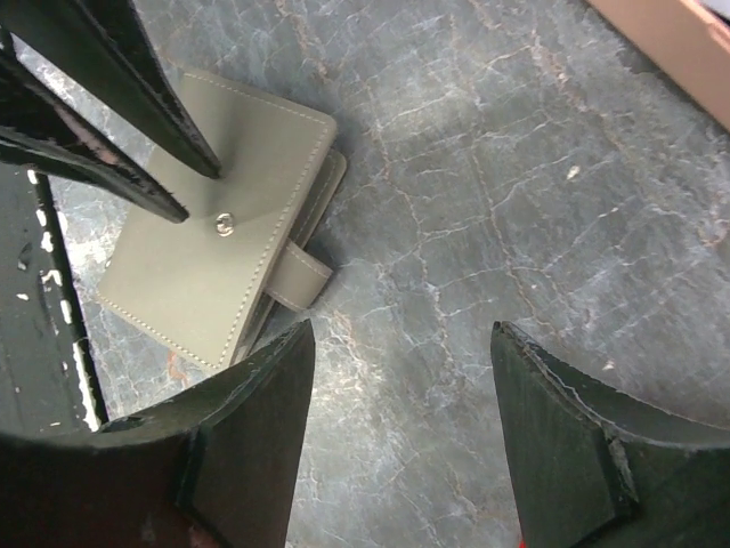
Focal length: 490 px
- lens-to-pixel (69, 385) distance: 0.24 metres
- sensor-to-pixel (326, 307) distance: 0.21 metres
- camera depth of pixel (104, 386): 0.24 metres
